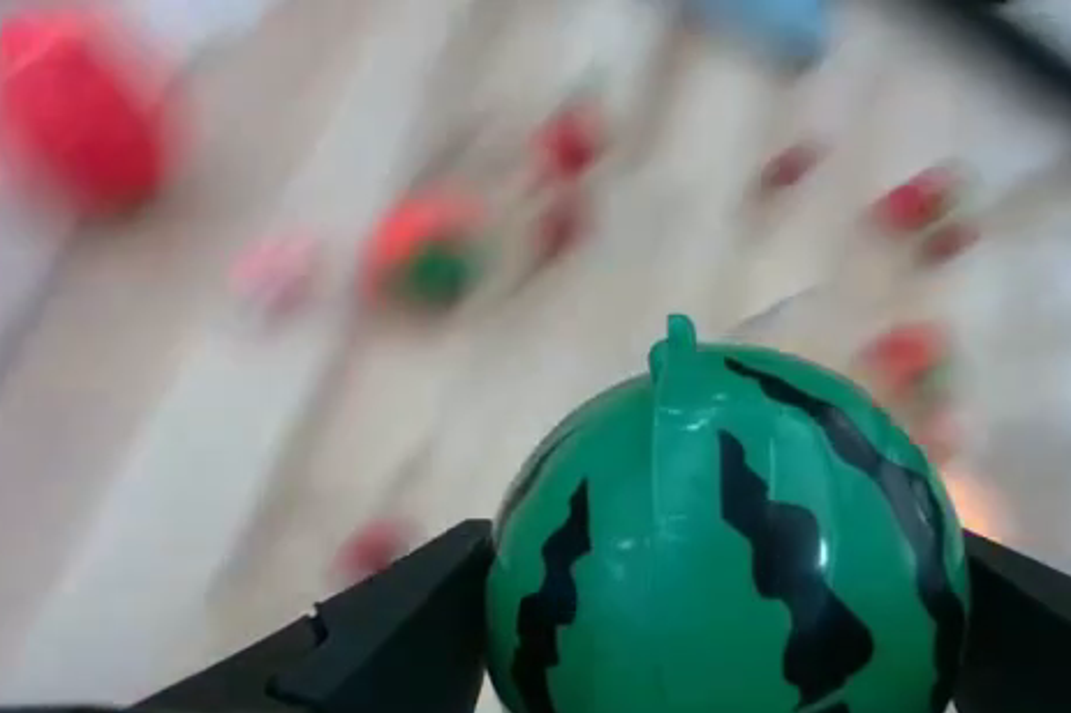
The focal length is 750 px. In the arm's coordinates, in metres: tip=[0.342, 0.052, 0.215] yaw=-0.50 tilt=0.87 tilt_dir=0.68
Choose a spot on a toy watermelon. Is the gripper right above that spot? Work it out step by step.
Toy watermelon: pixel (718, 586)
Going straight down, the gripper lands at: (706, 555)
Error right in the picture ≈ -0.015 m
Error up in the picture ≈ -0.012 m
Picture right, in the arm's axes = (cos(yaw), sin(yaw)) = (cos(-0.50), sin(-0.50)) = (0.878, -0.479)
Picture up, in the arm's axes = (-sin(yaw), cos(yaw)) = (0.479, 0.878)
Move = error right · picture right + error up · picture up = -0.015 · (0.878, -0.479) + (-0.012) · (0.479, 0.878) = (-0.019, -0.003) m
Target = tip + move = (0.342, 0.052) + (-0.019, -0.003) = (0.323, 0.049) m
Distance to move = √((-0.019)² + (-0.003)²) = 0.019 m
Lined up (within 0.02 m)? 0.019 < 0.02, so yes
